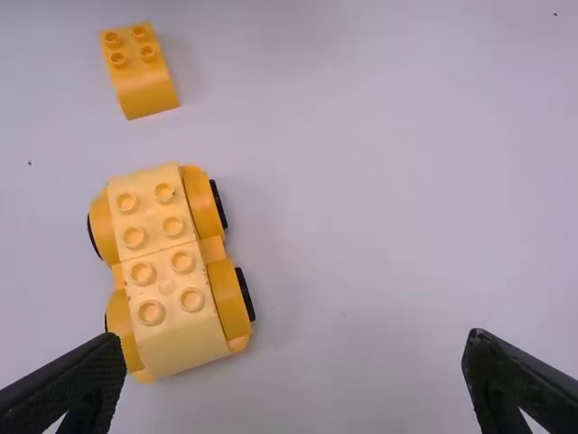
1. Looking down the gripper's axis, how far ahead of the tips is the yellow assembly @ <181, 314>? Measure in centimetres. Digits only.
3.8
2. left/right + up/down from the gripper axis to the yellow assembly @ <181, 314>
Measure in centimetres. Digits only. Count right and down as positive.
[-4.3, 2.1]
